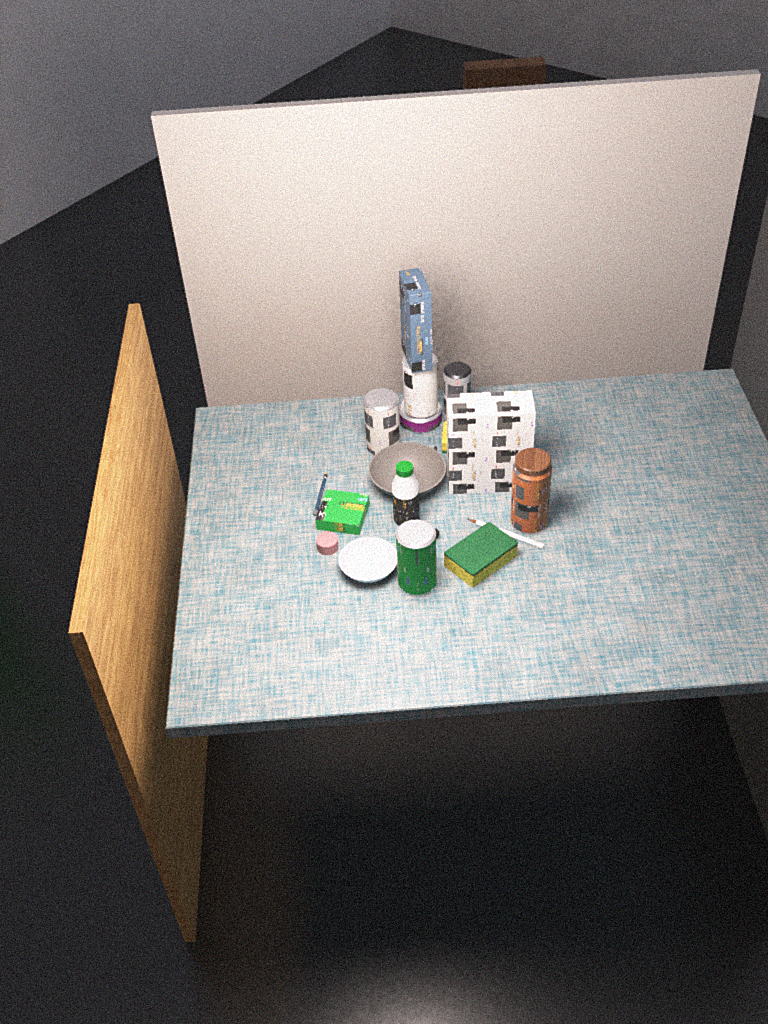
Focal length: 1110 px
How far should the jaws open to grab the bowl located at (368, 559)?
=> 0.10 m
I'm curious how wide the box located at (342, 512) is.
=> 0.08 m
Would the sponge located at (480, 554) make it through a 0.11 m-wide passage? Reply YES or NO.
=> YES
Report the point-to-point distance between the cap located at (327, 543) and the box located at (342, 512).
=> 0.08 m
